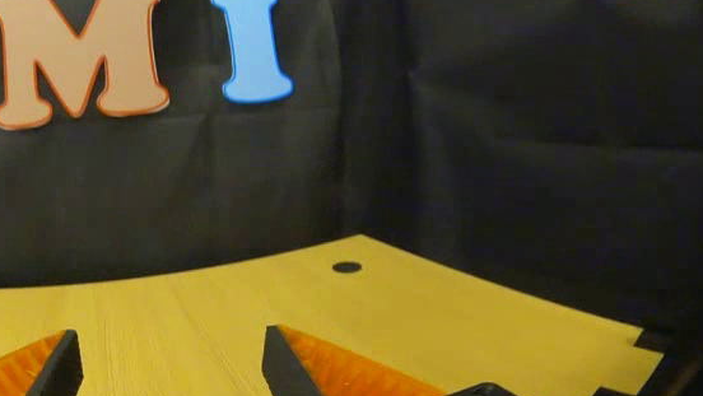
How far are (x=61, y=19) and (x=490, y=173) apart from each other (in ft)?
3.169

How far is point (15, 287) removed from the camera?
0.544 m

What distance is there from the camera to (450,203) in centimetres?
97.5

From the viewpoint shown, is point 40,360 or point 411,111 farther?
point 411,111

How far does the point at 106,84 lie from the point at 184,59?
16.0cm

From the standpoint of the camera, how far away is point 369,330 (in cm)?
52.8

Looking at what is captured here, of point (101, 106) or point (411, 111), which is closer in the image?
point (101, 106)

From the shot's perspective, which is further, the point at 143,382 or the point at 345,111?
the point at 345,111

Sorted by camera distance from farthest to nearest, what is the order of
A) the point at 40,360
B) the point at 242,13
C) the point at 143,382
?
the point at 242,13, the point at 143,382, the point at 40,360

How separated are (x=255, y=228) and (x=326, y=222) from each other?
17.2 cm

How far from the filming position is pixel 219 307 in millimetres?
566

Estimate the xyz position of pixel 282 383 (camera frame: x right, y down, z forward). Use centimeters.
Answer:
(-1.8, 7.8, 13.6)

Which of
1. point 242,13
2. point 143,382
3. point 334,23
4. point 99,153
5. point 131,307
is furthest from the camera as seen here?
point 334,23

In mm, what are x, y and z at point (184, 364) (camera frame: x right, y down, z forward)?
(-171, 230, 412)

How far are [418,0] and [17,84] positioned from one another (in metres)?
0.919

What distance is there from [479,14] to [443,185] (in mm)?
451

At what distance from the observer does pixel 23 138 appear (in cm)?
51.1

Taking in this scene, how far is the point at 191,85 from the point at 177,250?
36.6 centimetres

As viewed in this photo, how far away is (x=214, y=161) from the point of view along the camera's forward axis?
2.411ft

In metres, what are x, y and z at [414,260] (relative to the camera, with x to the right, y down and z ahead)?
(0.130, 0.135, 0.777)

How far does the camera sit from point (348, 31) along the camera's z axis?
846 millimetres

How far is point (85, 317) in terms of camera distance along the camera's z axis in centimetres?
46.7

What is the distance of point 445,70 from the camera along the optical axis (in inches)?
35.84
